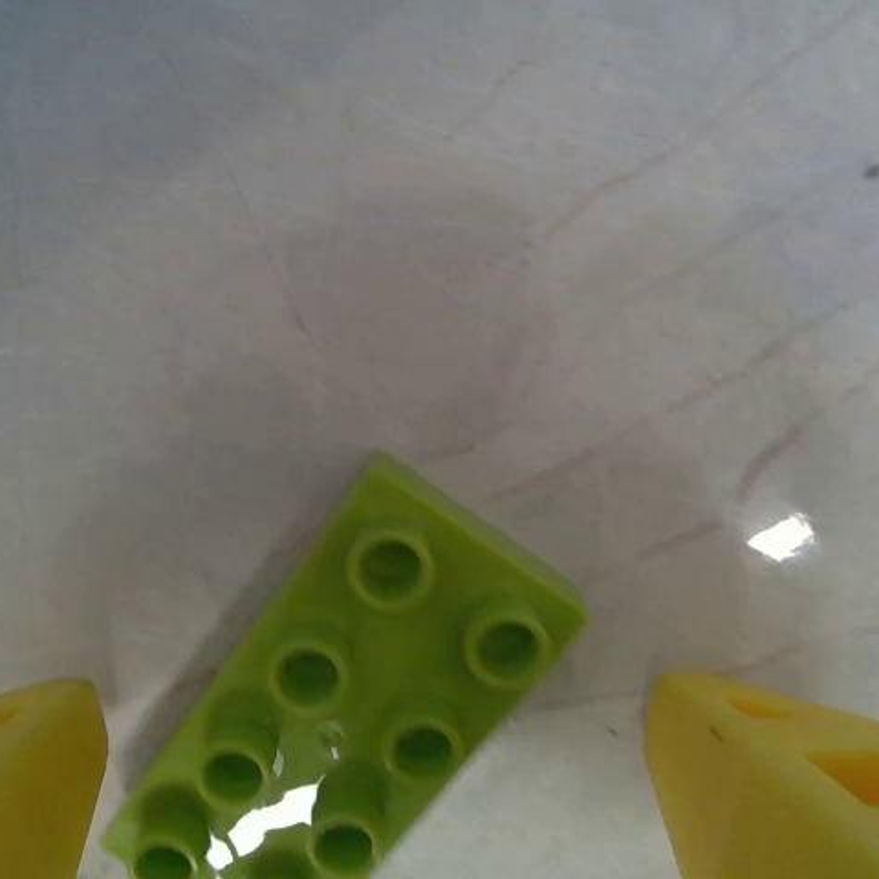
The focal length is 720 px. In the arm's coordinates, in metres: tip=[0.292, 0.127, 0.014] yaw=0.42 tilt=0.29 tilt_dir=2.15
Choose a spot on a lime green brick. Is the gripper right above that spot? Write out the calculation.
Lime green brick: at (352, 705)
Where the gripper would land: (372, 713)
Error right in the picture ≈ -0.002 m
Error up in the picture ≈ 0.004 m
Picture right, in the arm's axes = (cos(yaw), sin(yaw)) = (cos(0.42), sin(0.42)) = (0.913, 0.408)
Picture up, in the arm's axes = (-sin(yaw), cos(yaw)) = (-0.408, 0.913)
Move = error right · picture right + error up · picture up = -0.002 · (0.913, 0.408) + 0.004 · (-0.408, 0.913) = (-0.003, 0.003) m
Target = tip + move = (0.292, 0.127) + (-0.003, 0.003) = (0.289, 0.130) m
Length of the move = √((-0.003)² + 0.003²) = 0.004 m
Lined up (within 0.02 m)? 0.004 < 0.02, so yes
